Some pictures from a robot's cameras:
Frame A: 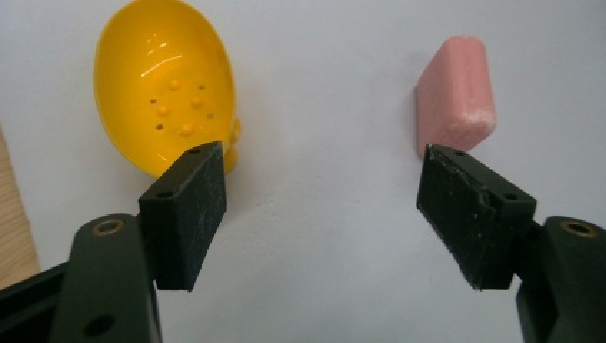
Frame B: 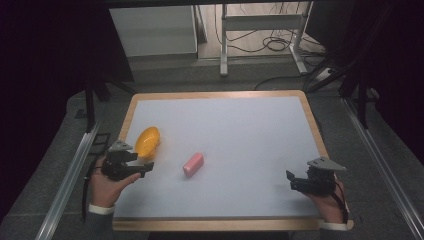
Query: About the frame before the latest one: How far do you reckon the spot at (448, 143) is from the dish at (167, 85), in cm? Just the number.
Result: 18.8
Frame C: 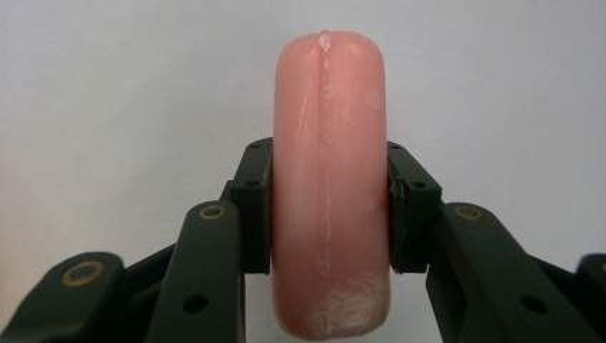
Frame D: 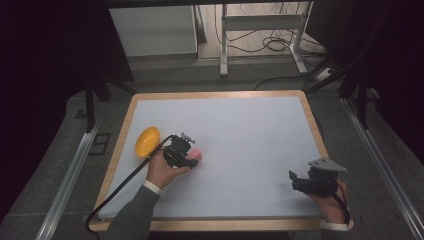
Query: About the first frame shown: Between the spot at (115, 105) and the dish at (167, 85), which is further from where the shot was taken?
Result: dish at (167, 85)
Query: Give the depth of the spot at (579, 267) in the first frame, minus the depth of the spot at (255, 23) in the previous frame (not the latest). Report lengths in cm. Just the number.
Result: -10.6
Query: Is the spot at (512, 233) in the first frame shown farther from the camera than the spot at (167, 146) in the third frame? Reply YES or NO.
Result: NO
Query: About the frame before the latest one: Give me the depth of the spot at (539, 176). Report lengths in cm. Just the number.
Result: 16.1
